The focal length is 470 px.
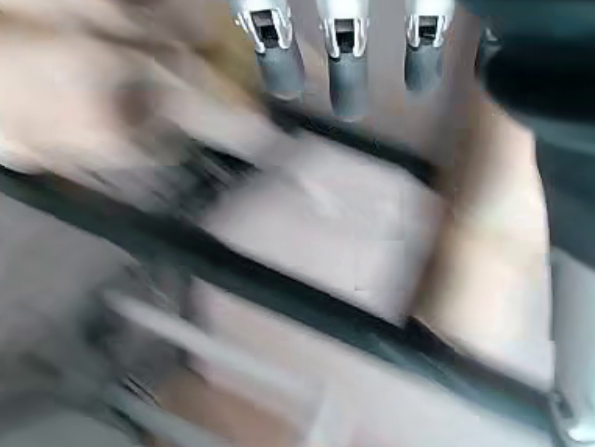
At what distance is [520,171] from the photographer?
0.769ft

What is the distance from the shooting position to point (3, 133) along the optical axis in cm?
37.0

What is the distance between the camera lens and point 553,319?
0.226ft

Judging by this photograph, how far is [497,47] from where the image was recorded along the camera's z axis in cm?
5.6

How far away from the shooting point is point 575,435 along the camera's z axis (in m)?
0.072

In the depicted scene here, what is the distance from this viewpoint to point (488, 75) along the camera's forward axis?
59mm

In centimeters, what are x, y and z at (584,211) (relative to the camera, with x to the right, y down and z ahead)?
(3.6, -0.1, 5.4)

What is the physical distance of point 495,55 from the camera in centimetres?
5.6

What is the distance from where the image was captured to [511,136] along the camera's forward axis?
228 mm

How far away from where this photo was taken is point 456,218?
26.6cm
